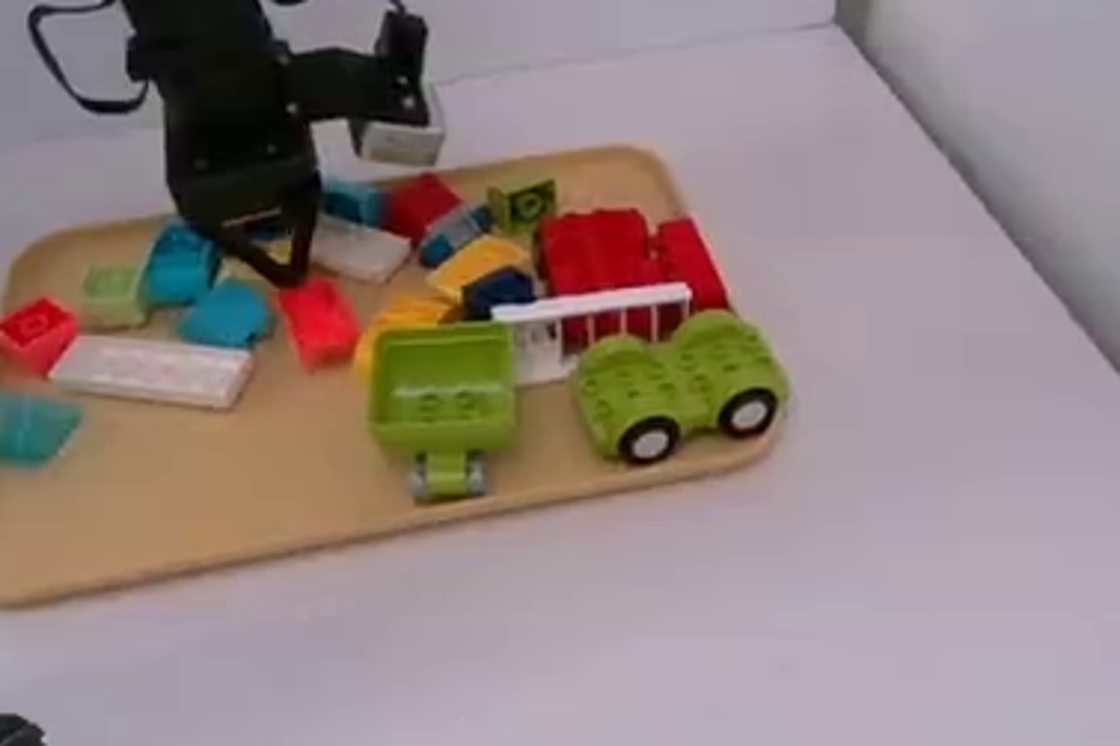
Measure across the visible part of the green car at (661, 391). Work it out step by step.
Actual span ≈ 9.1 cm
Edge pixels: (583, 412), (773, 362)
Span in the image = sqrt((773 - 583)^2 + (412 - 362)^2) = 196 px
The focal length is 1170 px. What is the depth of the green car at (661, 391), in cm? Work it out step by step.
Depth = focal length * actual span / span in the image = 1170 * 9.1 / 196 = 54.3 cm
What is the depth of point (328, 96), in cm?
55.3
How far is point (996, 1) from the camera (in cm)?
67.9
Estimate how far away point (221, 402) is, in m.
0.57
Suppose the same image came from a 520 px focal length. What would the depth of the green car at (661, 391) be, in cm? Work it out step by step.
Depth = focal length * actual span / span in the image = 520 * 9.1 / 196 = 24.1 cm
